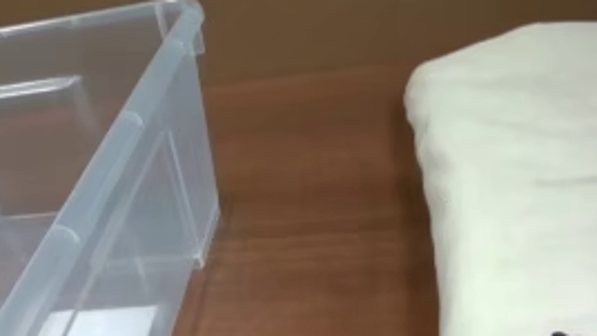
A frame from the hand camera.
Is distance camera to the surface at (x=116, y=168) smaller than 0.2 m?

Nope.

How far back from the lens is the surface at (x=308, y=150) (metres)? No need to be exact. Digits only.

0.52

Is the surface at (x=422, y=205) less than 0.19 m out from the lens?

Nope.

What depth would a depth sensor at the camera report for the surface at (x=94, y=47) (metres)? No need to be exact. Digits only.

0.43

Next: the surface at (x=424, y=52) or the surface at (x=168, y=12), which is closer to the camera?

surface at (x=168, y=12)

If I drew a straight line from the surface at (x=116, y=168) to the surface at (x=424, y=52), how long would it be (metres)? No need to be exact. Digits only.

0.39

